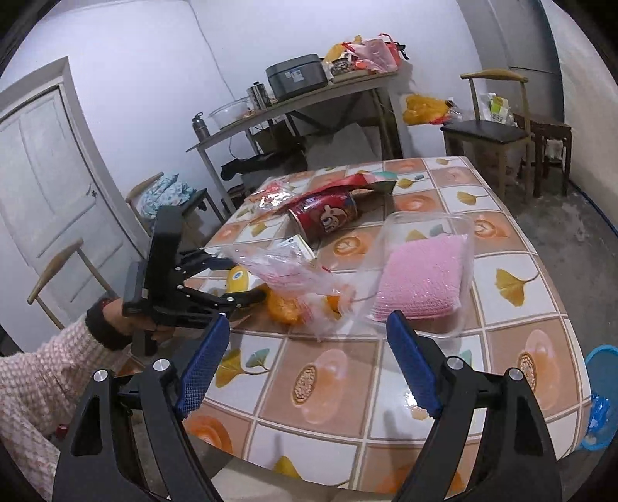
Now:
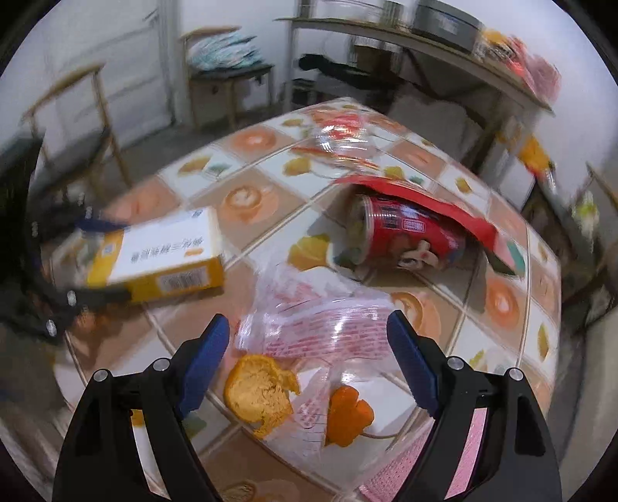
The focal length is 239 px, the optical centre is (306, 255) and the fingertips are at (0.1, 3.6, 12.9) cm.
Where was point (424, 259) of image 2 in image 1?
[333, 214]
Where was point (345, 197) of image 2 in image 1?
[290, 224]
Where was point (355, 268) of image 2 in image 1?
[311, 246]
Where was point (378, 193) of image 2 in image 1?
[293, 204]
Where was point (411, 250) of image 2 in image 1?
[322, 213]
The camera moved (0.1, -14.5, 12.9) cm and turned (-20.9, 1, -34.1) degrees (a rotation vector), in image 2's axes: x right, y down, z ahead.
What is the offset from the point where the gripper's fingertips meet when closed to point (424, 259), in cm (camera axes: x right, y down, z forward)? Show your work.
Same point in image 1: (333, 214)
Lens distortion: small
Corrected for the turn = (333, 214) rotated by (20.9, -1, 34.1) degrees = (380, 145)
Disparity in y = 145 - 259 = -114 px
Pixels from centre = 145 - 255 = -110 px
Depth = (focal length × move down - pixels from centre × move ahead) / disparity = (239 × (-14.5) - (-110) × 12.9) / (-114) = (-3465.5 - (-1419)) / (-114) = -2046.5 / (-114) = 18.0 cm
Right of the camera ≈ 9.8 cm
Down from the camera ≈ 0.3 cm
Offset = (right, down, depth) - fingertips = (9.8, 0.3, 18.0) - (0.1, 3.6, 12.9) = (9.7, -3.3, 5.1) cm
Between the fingers? no
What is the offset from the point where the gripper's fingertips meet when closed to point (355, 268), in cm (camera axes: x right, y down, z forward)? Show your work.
Same point in image 1: (311, 246)
Lens distortion: small
Corrected for the turn = (311, 246) rotated by (20.9, -1, 34.1) degrees = (339, 163)
Disparity in y = 163 - 268 = -105 px
Pixels from centre = 163 - 255 = -92 px
Depth = (focal length × move down - pixels from centre × move ahead) / disparity = (239 × (-14.5) - (-92) × 12.9) / (-105) = (-3465.5 - (-1186.8)) / (-105) = -2278.7 / (-105) = 21.7 cm
Right of the camera ≈ 4.6 cm
Down from the camera ≈ 1.2 cm
Offset = (right, down, depth) - fingertips = (4.6, 1.2, 21.7) - (0.1, 3.6, 12.9) = (4.5, -2.4, 8.8) cm
Between the fingers? no
